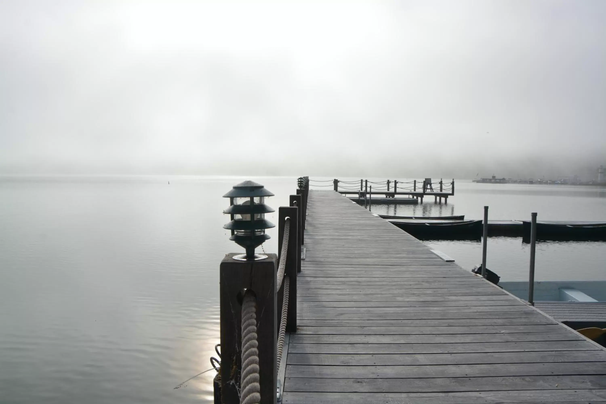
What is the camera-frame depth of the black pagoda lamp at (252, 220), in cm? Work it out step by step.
Opposite edges: (247, 180), (250, 260)
True span across the view ≈ 30.5 cm
Span in the image = √((250 - 247)² + (260 - 180)²) = 80 px
Focal length ≈ 400 px
Depth = focal length · true span / span in the image = 400 · 30.5 / 80 = 152.5 cm
